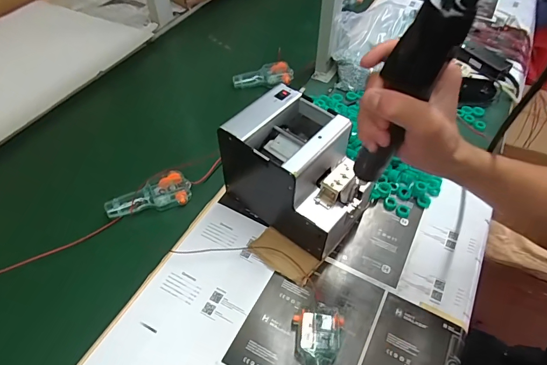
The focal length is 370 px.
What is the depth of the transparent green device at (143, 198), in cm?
57.1
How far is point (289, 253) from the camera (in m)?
0.517
